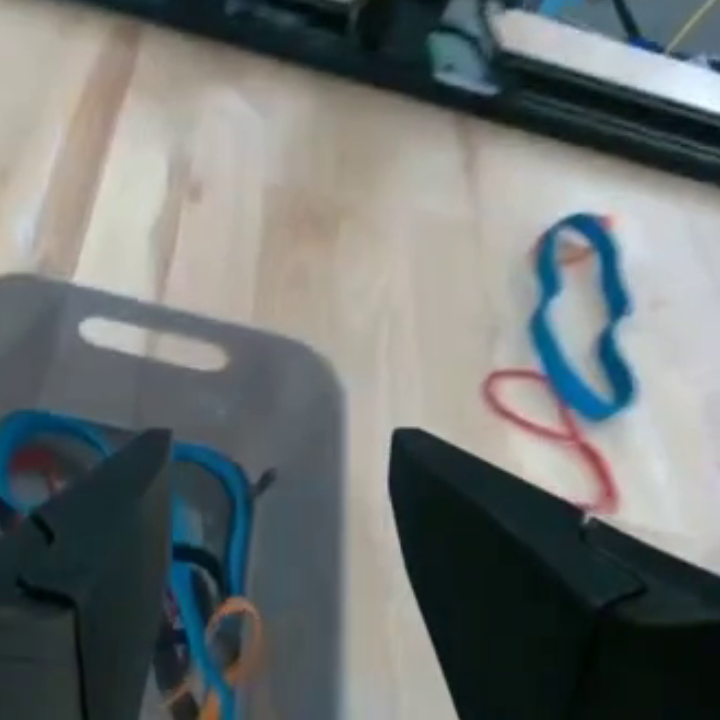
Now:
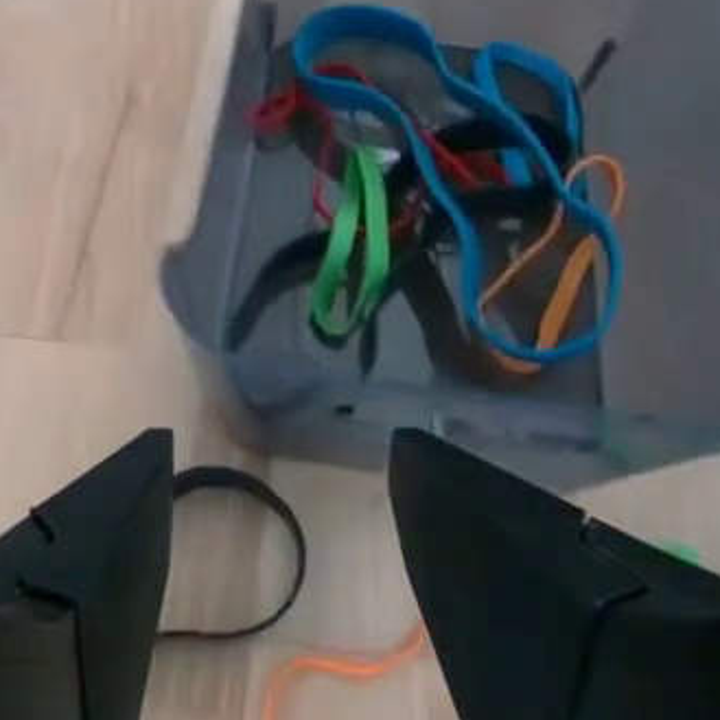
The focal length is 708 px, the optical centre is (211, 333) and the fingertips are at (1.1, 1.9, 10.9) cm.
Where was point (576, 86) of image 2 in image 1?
[249, 492]
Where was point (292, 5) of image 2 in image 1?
[3, 398]
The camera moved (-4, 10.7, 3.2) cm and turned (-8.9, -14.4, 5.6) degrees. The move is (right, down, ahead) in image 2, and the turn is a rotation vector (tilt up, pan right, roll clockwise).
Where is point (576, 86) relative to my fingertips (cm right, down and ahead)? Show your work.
In image 1: (249, 492)
Lens distortion: small
Corrected for the turn = (249, 492) rotated by (8.9, 14.4, -5.6) degrees = (442, 371)
Parallax in y = 371 - 86 = 285 px
Pixels from centre = 371 - 333 = 38 px
Depth = (focal length * move down - pixels from centre * move ahead) / parallax = (708 * 10.7 - 38 * 3.2) / 285 = (7575.6 - 121.6) / 285 = 7454 / 285 = 26.2 cm
Right of the camera: about 13.7 cm
Down from the camera: about -9.2 cm
Offset = (right, down, depth) - fingertips = (13.7, -9.2, 26.2) - (1.1, 1.9, 10.9) = (12.6, -11.1, 15.3) cm
If I closed now, would that point be between the fingertips? no
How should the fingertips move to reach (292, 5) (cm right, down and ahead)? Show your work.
In image 1: (3, 398)
Lens distortion: small
Corrected for the turn = (3, 398) rotated by (8.9, 14.4, -5.6) degrees = (189, 298)
Parallax in y = 298 - 5 = 293 px
Pixels from centre = 298 - 333 = -35 px
Depth = (focal length * move down - pixels from centre * move ahead) / parallax = (708 * 10.7 - (-35) * 3.2) / 293 = (7575.6 - (-112)) / 293 = 7687.6 / 293 = 26.2 cm
Right of the camera = (x - centre x) * depth / focal length = (292 - 211) * 26.2 / 708 = 3.0 cm
Down from the camera = (y - centre y) * depth / focal length = (5 - 333) * 26.2 / 708 = -12.1 cm
Offset = (right, down, depth) - fingertips = (3.0, -12.1, 26.2) - (1.1, 1.9, 10.9) = (1.9, -14.0, 15.3) cm
If I closed now, would that point be between the fingertips? no
